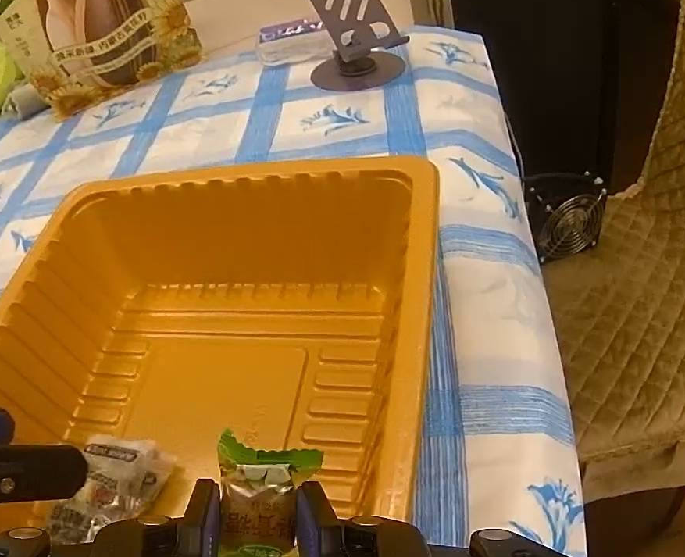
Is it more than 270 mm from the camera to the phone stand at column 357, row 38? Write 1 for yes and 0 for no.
1
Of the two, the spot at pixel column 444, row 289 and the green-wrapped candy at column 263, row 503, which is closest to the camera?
green-wrapped candy at column 263, row 503
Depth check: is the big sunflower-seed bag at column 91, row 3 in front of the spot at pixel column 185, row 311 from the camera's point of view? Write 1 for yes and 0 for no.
0
